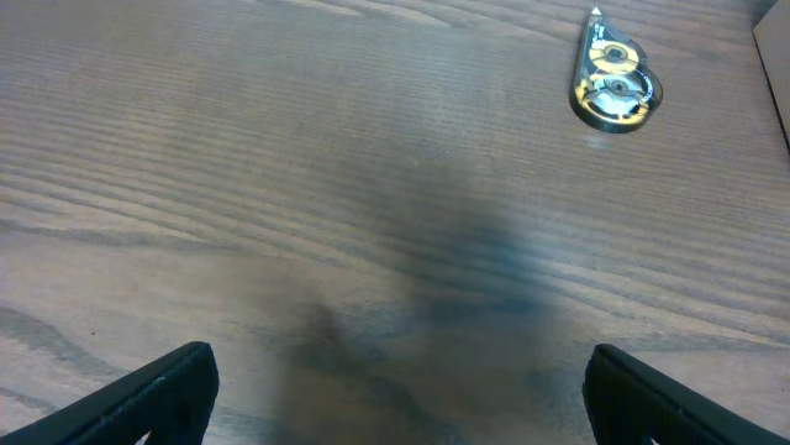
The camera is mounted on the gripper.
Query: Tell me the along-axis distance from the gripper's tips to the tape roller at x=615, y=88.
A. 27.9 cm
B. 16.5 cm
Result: B
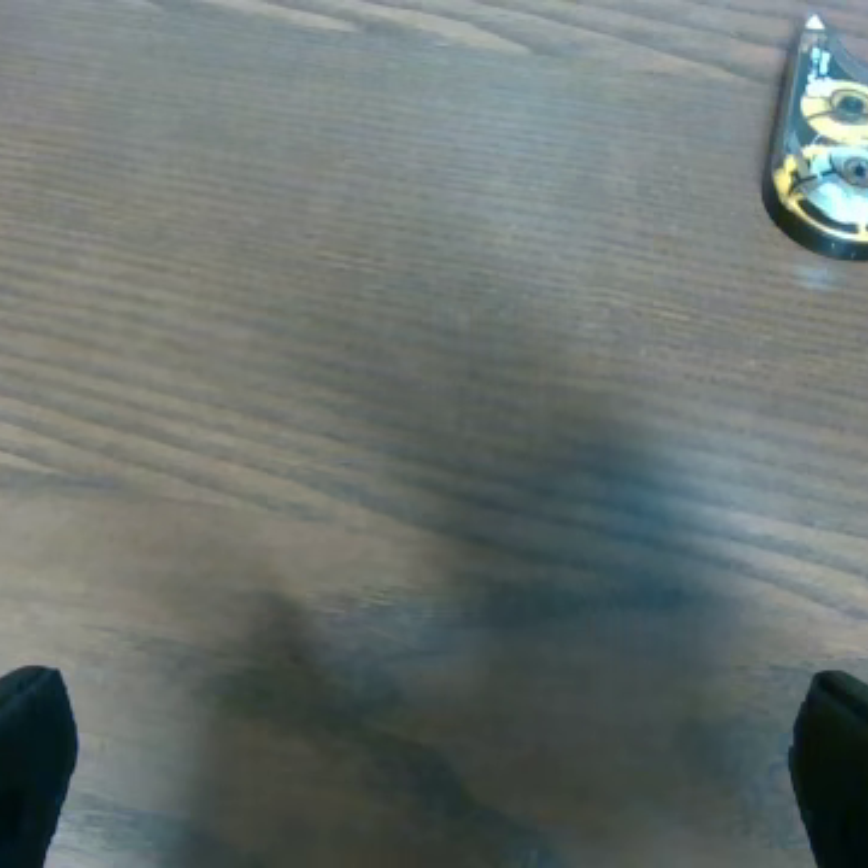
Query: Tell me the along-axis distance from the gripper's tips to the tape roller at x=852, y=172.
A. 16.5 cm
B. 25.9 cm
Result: A
